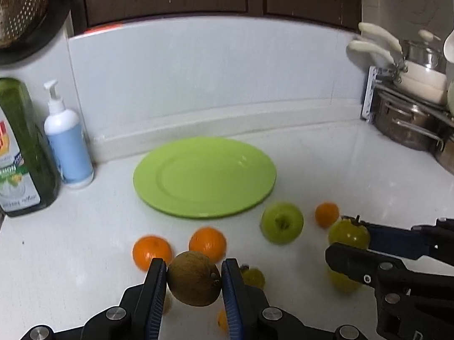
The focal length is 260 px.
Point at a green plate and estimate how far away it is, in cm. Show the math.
Location: (197, 177)
Edge pixels: (133, 177), (275, 177)
Apparent size = 275 − 133 = 142 px
Physical size ≈ 21.6 cm
Distance from the camera = focal length × physical size ÷ apparent size = 260 × 21.6 ÷ 142 = 39.5 cm
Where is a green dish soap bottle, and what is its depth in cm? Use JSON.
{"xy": [4, 136], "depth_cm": 28.2}
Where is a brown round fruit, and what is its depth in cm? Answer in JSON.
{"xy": [195, 283], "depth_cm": 11.0}
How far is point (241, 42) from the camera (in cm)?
42.7
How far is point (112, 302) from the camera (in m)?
0.245
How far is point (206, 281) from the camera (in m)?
0.112
